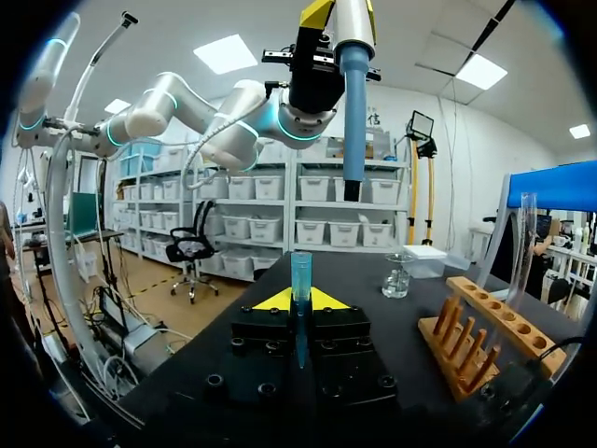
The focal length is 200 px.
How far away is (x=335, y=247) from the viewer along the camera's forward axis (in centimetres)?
185.0

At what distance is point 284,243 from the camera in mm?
1934

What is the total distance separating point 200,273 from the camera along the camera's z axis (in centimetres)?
219.5

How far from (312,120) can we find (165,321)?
1.709m

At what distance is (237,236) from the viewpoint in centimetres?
200.7

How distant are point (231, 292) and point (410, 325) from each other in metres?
1.950

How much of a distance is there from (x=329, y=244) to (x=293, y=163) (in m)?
0.856

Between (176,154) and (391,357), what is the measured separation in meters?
2.772

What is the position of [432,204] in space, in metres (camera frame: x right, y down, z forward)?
(1.358, -0.136, 1.735)

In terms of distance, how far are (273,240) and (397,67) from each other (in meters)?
2.498

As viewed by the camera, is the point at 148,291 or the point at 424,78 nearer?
the point at 148,291

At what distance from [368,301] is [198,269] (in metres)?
2.335

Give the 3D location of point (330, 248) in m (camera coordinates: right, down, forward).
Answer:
(0.271, 0.294, 1.861)

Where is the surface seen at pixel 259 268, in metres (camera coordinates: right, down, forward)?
(-0.453, 0.536, 2.020)

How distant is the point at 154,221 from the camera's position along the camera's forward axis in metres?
2.279

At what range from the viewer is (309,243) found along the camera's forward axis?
1.906 meters

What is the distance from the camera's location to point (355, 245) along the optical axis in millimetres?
1815

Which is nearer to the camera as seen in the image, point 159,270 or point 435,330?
point 435,330

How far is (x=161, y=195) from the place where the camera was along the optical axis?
2.246m

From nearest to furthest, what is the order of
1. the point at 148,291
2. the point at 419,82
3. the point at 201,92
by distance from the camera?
the point at 148,291
the point at 419,82
the point at 201,92

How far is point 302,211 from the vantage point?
224.7 cm

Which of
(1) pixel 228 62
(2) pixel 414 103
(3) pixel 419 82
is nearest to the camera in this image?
(1) pixel 228 62
